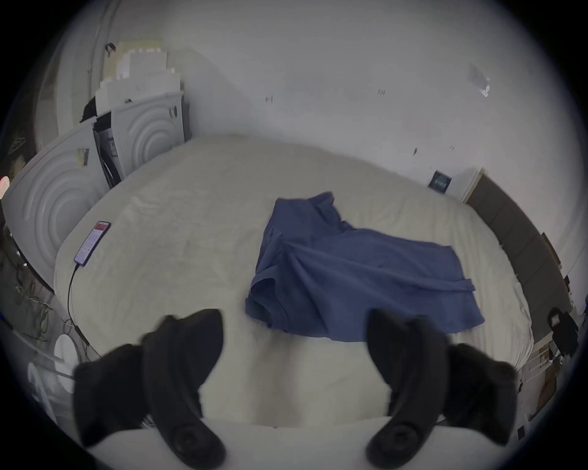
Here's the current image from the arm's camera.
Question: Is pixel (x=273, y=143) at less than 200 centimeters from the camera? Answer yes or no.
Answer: yes

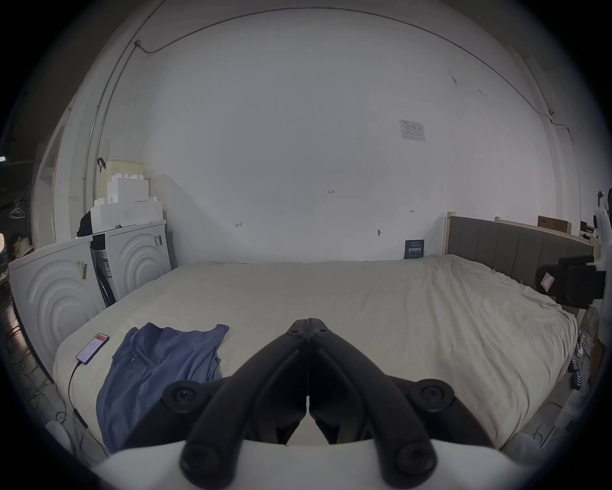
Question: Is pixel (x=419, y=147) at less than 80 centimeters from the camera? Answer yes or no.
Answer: no

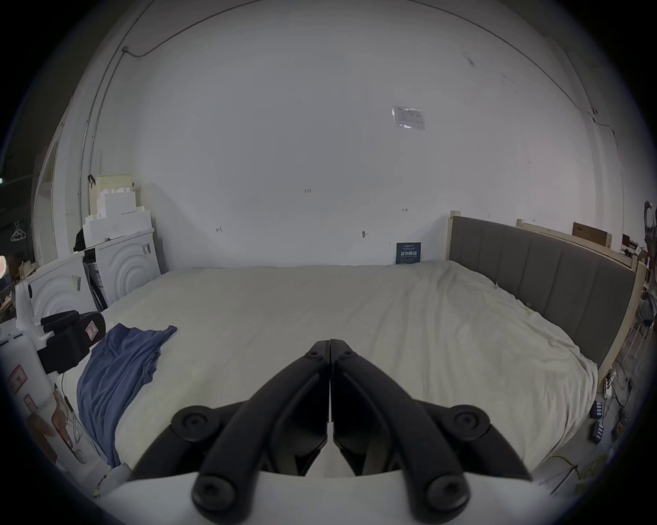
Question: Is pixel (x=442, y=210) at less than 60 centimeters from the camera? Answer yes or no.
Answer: no

